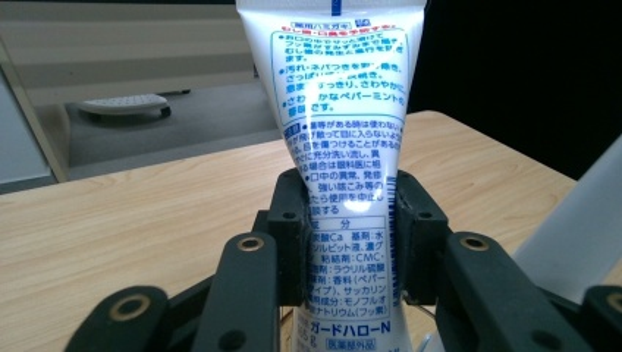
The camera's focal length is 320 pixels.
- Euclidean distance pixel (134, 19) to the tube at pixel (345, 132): 119.6cm
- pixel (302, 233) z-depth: 7.9cm
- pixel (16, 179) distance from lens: 105.4cm
